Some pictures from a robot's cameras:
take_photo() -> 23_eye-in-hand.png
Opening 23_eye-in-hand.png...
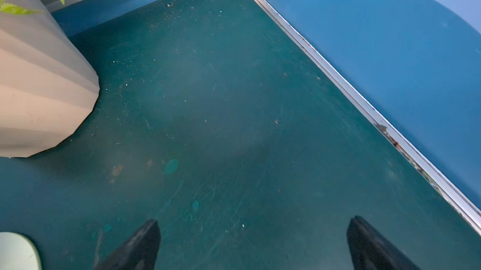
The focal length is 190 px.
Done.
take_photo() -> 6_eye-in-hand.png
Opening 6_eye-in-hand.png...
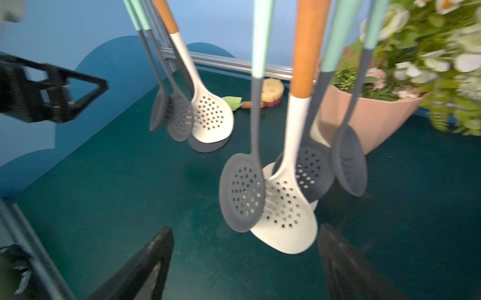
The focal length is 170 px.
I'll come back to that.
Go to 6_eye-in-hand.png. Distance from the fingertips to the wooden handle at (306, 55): 116 millimeters.
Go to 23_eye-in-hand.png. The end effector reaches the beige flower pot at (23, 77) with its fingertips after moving 229 millimeters to the left, 37 millimeters up and 126 millimeters forward.
